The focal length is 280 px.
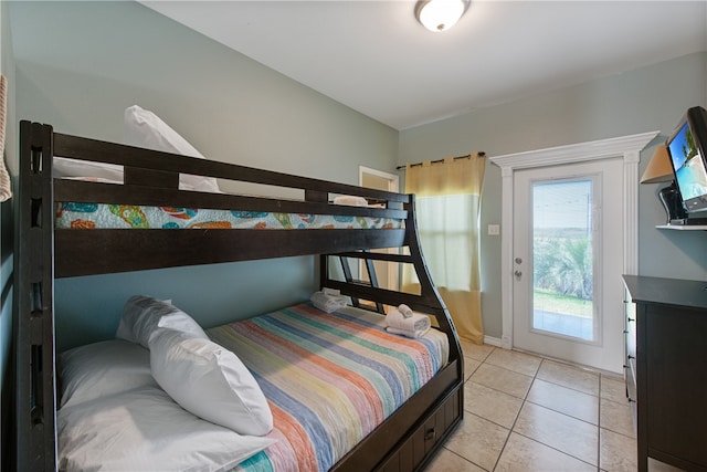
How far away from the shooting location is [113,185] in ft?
2.59

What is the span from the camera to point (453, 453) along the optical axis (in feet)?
5.27

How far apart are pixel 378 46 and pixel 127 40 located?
1.58 meters

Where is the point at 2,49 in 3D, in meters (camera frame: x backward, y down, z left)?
(-0.92, -0.62, 1.17)

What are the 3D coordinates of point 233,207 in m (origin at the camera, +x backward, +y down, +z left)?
(-1.02, -0.11, 0.44)

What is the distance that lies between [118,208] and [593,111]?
11.0 feet

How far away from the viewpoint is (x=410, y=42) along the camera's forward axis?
197 cm

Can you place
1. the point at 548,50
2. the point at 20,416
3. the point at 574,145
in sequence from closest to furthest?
the point at 20,416 → the point at 548,50 → the point at 574,145

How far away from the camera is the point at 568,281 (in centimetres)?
259

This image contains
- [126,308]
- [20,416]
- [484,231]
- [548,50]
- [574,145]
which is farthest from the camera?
[484,231]

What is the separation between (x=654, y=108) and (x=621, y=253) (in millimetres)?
1161

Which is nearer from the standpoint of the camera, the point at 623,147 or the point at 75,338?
the point at 75,338

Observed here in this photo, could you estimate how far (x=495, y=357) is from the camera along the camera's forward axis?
2727mm

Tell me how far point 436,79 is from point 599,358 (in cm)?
285

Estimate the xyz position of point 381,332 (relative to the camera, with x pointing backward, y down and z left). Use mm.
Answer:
(-1840, 638, -187)

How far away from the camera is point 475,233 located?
9.82 feet

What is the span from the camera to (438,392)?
1.62m

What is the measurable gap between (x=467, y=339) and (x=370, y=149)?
8.02ft

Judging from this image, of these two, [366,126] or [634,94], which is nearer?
[634,94]

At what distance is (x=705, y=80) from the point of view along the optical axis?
6.57 ft

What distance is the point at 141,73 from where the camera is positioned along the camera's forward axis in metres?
1.68

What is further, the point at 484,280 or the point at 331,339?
the point at 484,280

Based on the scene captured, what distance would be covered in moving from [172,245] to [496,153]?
3.02m
